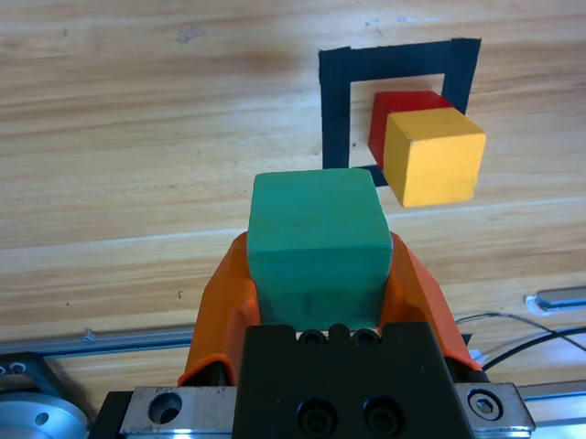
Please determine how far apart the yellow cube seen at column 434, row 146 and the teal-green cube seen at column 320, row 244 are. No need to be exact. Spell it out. Ten centimetres.
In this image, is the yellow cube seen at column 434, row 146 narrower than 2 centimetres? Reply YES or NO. NO.
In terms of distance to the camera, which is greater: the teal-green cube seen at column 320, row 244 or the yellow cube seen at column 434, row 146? The yellow cube.
